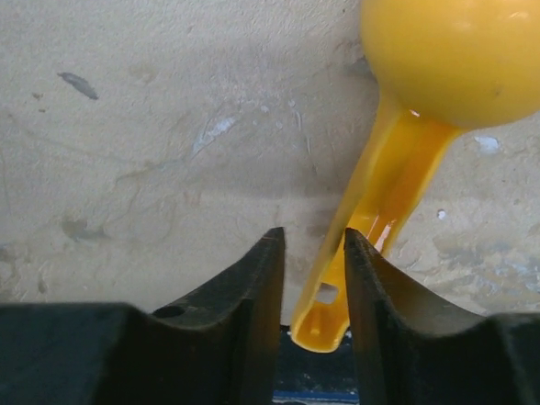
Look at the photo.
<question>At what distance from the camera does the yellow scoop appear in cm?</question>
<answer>8.4 cm</answer>
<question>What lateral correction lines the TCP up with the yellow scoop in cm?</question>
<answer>right by 3.7 cm</answer>
